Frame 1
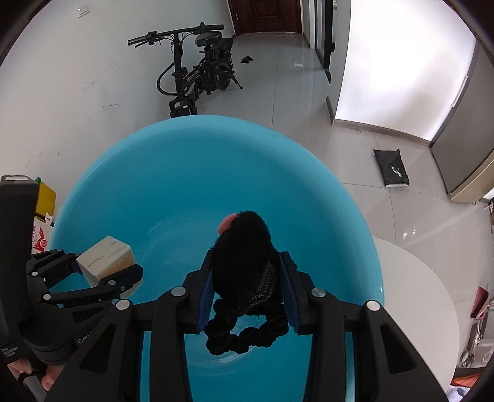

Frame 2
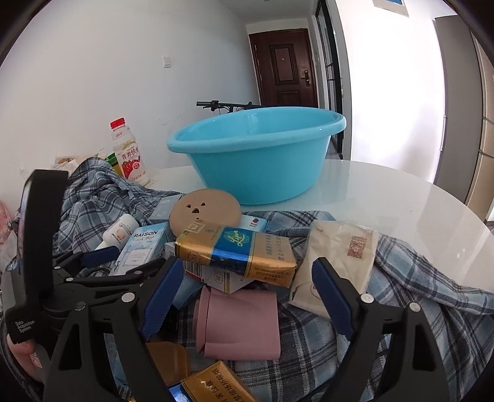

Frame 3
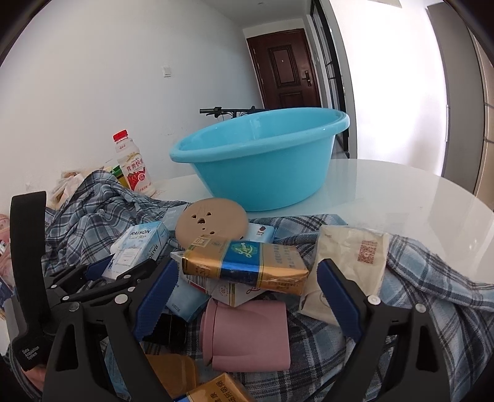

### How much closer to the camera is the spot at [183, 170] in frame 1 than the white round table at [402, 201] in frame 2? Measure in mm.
63 mm

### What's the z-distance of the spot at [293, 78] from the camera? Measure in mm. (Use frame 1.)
roughly 1456 mm

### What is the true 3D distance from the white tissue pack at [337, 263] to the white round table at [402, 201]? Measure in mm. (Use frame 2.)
roughly 220 mm

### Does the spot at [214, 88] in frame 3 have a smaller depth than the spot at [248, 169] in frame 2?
no

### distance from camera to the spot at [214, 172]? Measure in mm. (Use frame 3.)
roughly 225 mm

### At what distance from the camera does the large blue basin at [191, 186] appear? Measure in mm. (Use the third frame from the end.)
roughly 177 mm

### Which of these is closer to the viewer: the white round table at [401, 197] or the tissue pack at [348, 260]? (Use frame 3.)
the tissue pack

